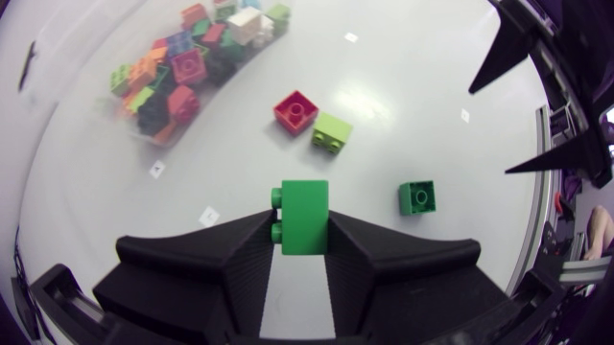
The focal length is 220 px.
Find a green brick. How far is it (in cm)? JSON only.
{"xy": [304, 216], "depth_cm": 9.5}
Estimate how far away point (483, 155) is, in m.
0.22
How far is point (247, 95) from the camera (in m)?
0.23
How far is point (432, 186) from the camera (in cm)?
18.7
